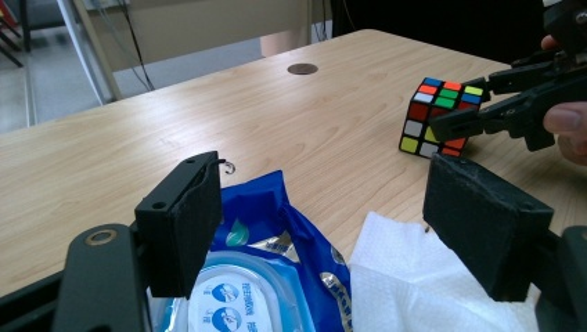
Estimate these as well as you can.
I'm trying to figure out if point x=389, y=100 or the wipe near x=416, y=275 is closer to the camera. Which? wipe near x=416, y=275
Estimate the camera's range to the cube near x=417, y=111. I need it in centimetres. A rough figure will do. 27
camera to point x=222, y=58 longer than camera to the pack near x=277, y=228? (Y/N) Y
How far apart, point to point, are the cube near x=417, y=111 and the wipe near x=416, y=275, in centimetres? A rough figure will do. 15
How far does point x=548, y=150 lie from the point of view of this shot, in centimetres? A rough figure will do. 30
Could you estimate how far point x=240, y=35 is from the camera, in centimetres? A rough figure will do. 168
